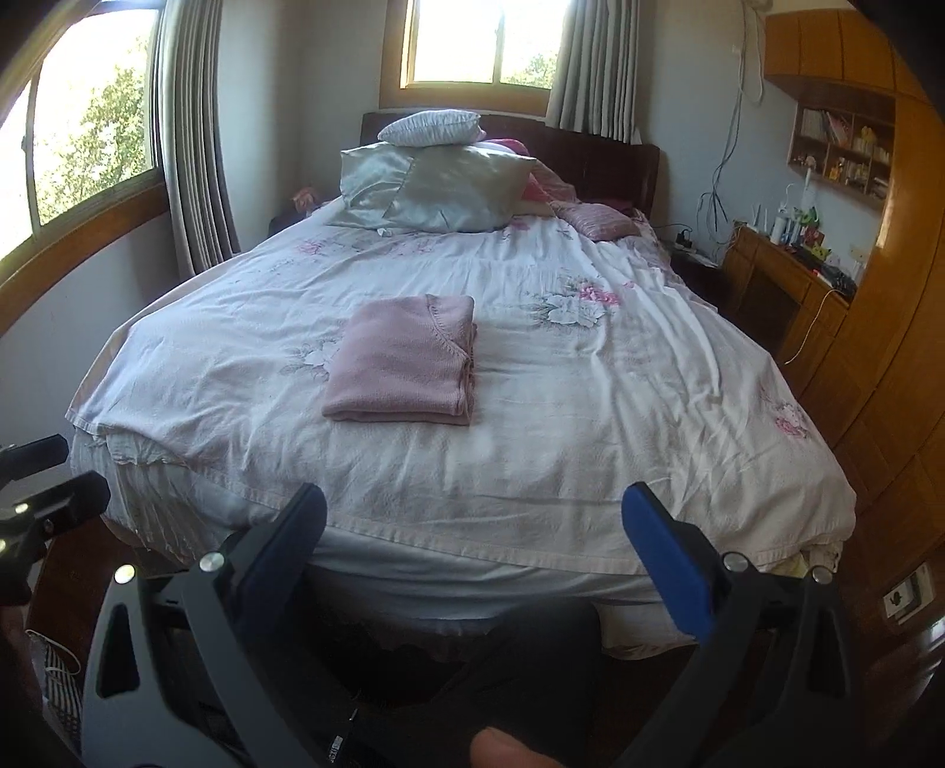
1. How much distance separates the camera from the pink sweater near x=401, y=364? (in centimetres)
53.1cm
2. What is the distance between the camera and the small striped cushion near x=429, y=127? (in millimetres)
1054mm
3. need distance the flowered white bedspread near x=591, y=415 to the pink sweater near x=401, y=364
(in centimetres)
29.4cm
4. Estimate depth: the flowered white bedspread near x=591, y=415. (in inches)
20.6in
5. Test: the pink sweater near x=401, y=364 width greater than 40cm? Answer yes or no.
No
